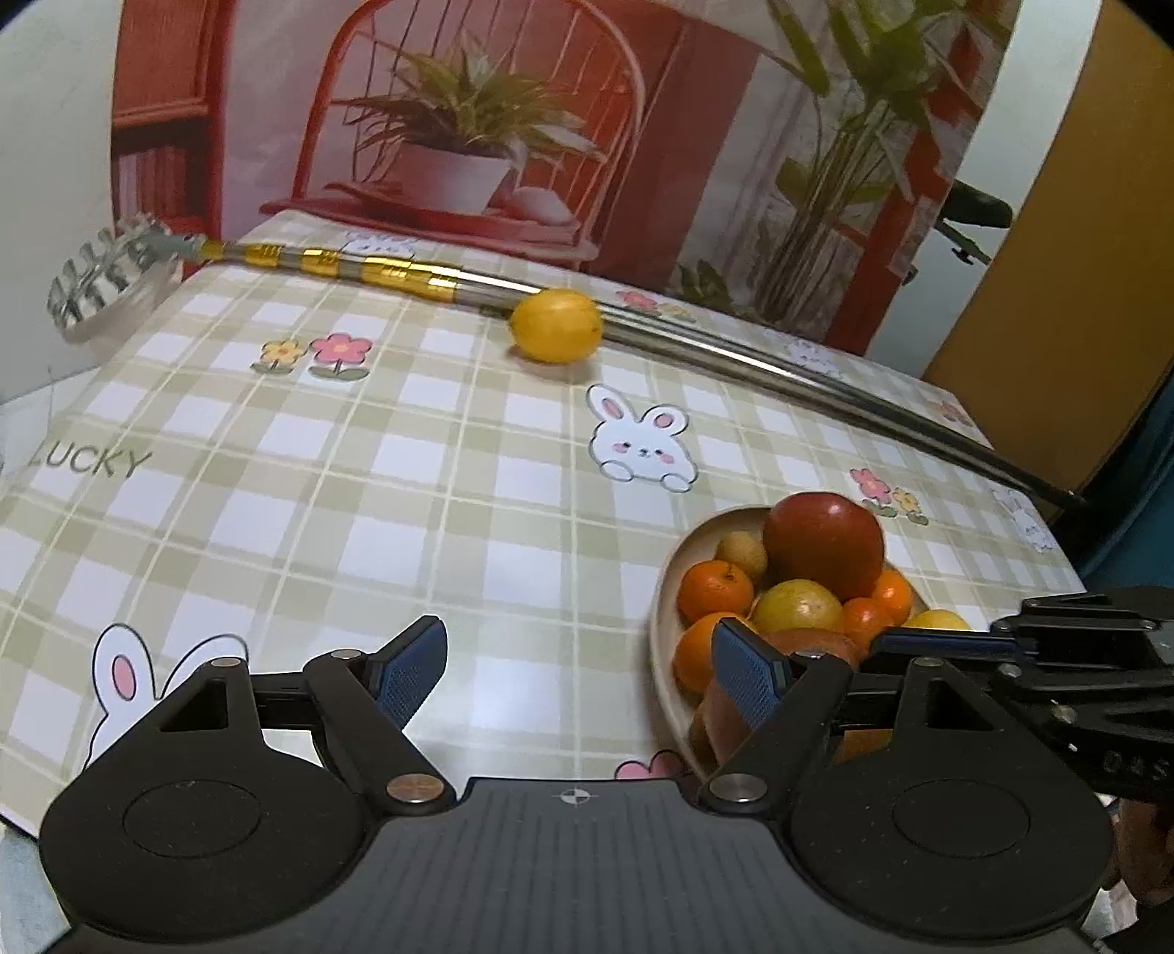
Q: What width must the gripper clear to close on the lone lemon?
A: 6.4 cm
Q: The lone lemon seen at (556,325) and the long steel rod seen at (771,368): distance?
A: 20.3 cm
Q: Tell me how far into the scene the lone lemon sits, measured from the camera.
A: 35.0 cm
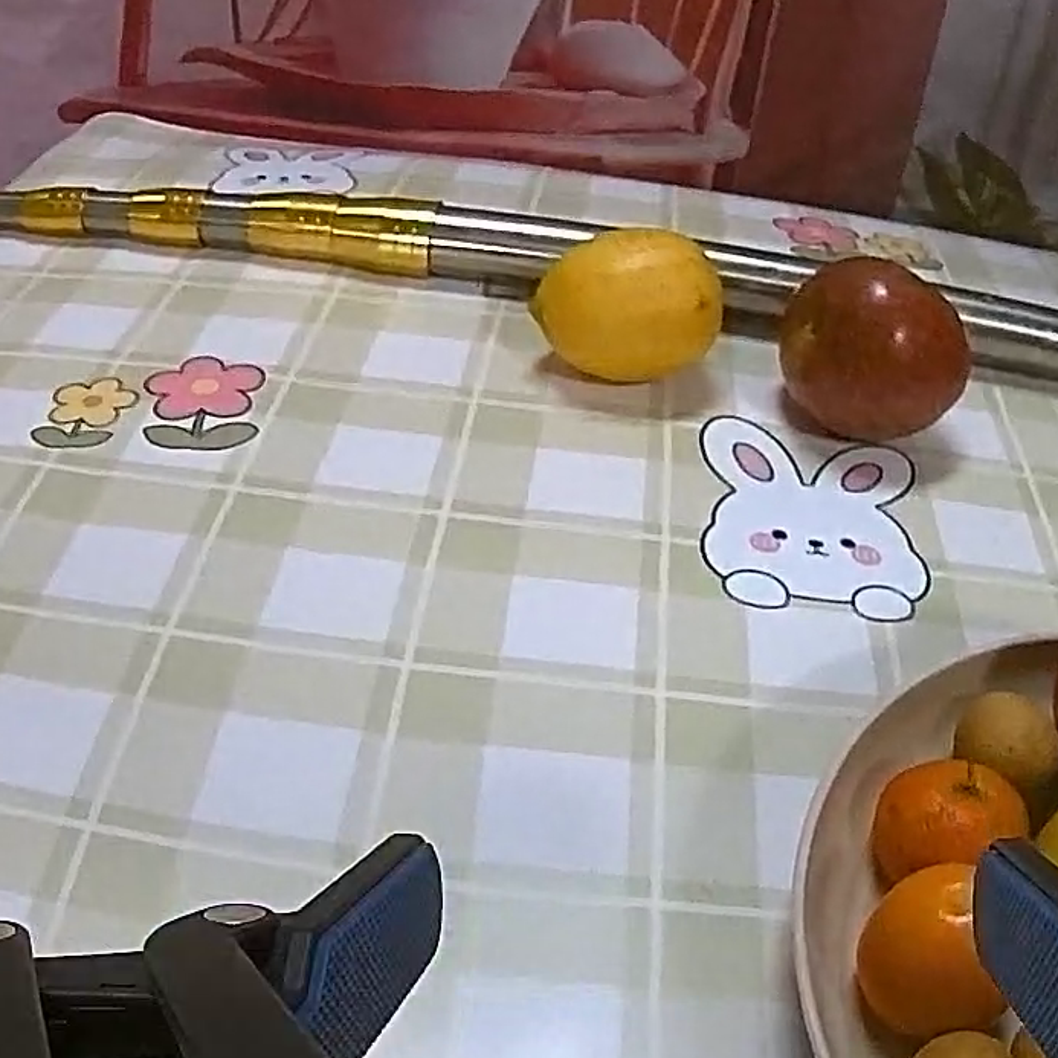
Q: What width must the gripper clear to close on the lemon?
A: 6.5 cm
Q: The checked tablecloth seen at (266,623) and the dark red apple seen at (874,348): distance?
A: 20.7 cm
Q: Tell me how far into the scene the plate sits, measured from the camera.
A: 22.9 cm
